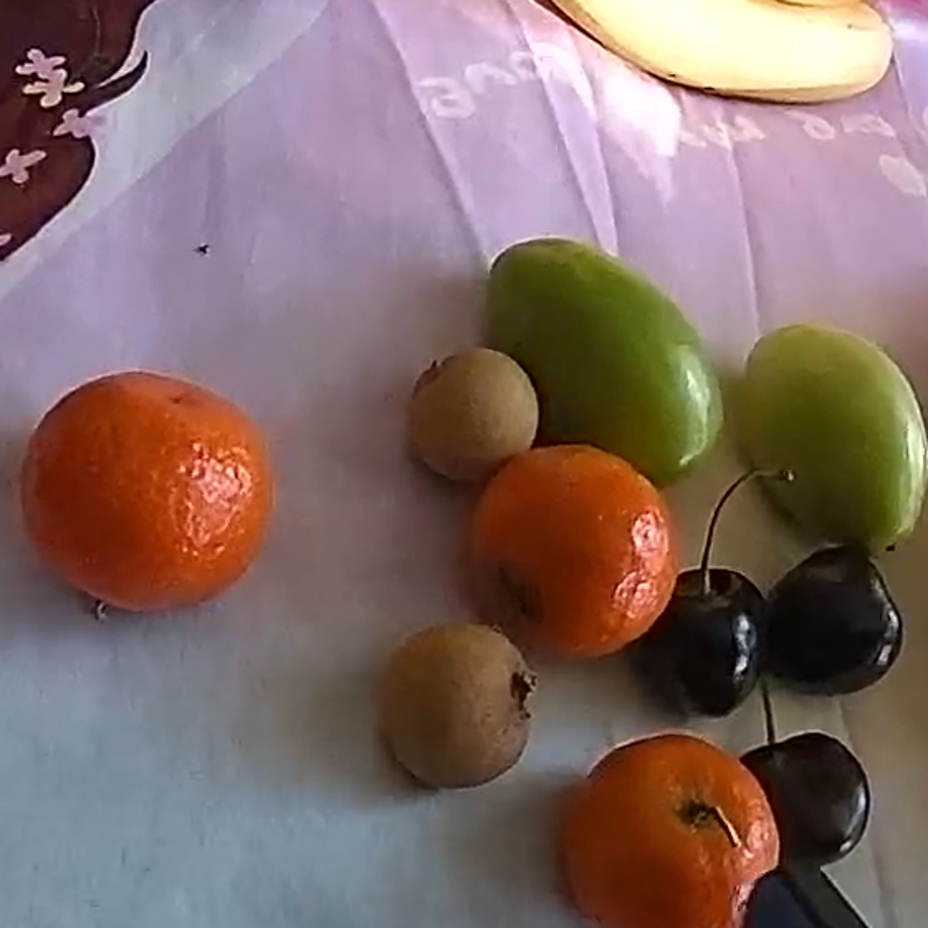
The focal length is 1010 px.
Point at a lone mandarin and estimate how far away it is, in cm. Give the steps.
Location: (144, 488)
Edge pixels: (21, 483), (273, 502)
Size in pixels = √((273 - 21)² + (502 - 483)²) = 253 px
True size ≈ 3.9 cm
Distance from the camera = focal length · true size / size in pixels = 1010 · 3.9 / 253 = 15.6 cm
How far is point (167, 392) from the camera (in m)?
0.155
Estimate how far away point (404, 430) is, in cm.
19.1
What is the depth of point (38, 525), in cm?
15.1
